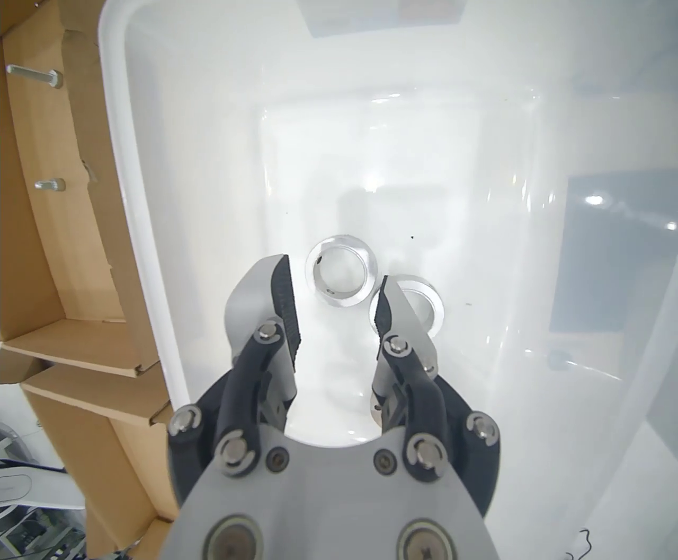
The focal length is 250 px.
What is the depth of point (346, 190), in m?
0.170
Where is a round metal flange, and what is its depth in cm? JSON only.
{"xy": [351, 244], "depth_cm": 17.3}
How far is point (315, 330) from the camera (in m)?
0.208
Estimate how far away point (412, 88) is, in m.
0.145
